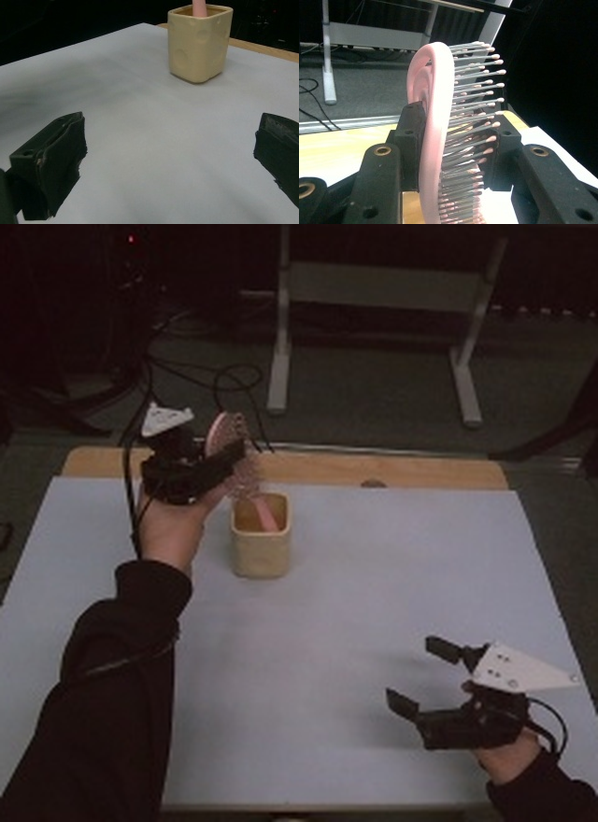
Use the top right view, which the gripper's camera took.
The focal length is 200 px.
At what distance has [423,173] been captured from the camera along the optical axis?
75 millimetres

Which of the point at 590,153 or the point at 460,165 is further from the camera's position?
the point at 590,153

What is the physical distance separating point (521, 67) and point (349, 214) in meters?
1.505

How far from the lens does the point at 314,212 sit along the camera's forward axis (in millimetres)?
47

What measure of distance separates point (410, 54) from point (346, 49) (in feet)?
2.150

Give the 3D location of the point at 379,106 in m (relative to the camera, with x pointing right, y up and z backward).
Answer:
(-0.483, 0.043, -1.386)

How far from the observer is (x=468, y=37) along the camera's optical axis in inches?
93.15

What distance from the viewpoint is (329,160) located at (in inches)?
12.19

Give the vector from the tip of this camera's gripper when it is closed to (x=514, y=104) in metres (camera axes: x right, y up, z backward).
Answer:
(0.470, 0.065, -1.392)

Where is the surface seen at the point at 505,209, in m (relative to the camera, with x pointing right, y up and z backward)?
(0.091, -0.160, -0.339)

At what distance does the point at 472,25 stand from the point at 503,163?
240.1 cm

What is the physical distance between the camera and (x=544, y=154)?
0.075 meters

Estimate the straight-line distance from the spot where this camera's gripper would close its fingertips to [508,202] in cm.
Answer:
29.6

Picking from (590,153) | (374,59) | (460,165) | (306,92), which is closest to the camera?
(460,165)

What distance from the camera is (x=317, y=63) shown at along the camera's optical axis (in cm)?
152.5

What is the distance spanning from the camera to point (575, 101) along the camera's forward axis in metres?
1.150

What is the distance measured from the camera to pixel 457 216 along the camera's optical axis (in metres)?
0.088

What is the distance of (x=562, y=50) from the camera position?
1.182 meters

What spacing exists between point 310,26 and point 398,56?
809mm

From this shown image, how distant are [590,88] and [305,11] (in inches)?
73.84

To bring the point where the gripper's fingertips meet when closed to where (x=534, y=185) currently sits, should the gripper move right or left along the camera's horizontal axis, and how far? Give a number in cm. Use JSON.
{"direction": "right", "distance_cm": 2.7}

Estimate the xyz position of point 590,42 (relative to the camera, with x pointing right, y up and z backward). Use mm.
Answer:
(700, 347, -1072)

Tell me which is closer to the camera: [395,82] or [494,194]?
[494,194]

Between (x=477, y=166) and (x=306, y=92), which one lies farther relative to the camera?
(x=306, y=92)

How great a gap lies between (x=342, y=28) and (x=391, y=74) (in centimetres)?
53.3

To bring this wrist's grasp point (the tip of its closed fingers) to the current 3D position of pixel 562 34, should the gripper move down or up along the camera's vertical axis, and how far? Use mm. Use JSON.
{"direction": "up", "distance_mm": 433}

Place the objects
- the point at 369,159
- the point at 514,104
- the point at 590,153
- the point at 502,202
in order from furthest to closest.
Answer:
the point at 514,104, the point at 590,153, the point at 502,202, the point at 369,159
